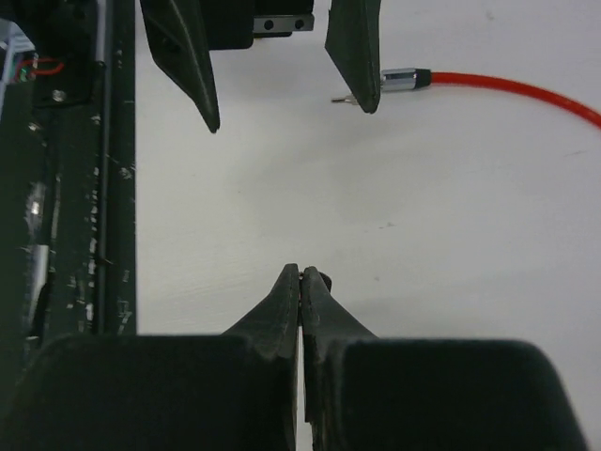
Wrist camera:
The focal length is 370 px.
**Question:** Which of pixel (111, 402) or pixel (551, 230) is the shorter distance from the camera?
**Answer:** pixel (111, 402)

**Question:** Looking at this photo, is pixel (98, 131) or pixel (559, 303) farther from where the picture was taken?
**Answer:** pixel (98, 131)

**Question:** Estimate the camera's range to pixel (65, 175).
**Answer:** 415 mm

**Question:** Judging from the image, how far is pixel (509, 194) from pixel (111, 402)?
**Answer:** 443 mm

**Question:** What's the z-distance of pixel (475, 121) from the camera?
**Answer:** 438 mm

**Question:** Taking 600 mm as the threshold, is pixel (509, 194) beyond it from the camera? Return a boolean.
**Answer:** false

